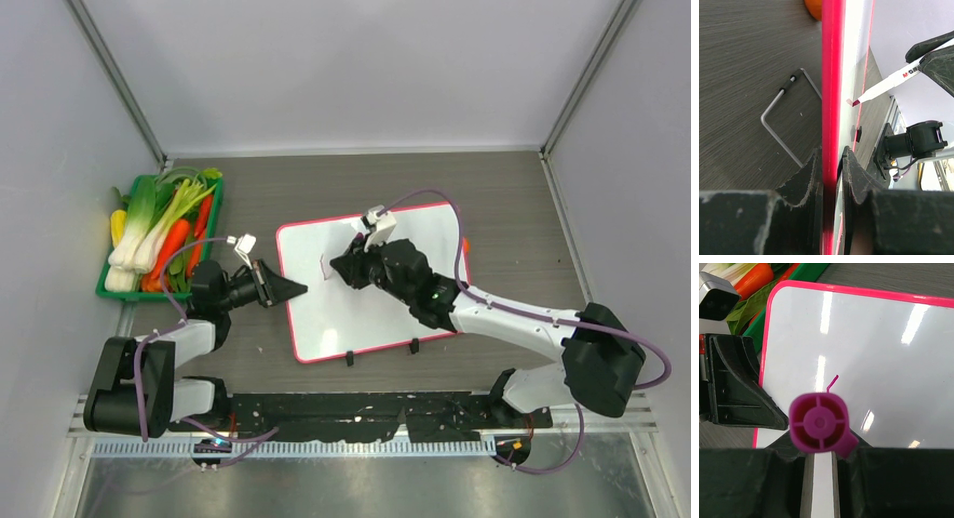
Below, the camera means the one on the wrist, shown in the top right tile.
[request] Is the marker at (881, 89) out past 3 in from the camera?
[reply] yes
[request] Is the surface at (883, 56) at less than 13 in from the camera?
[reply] no
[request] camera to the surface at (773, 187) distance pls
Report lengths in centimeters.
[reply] 25
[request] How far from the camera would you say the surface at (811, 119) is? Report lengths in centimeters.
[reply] 35
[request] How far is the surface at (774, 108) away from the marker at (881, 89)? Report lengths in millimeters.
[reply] 161
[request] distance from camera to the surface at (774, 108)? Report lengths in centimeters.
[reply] 29
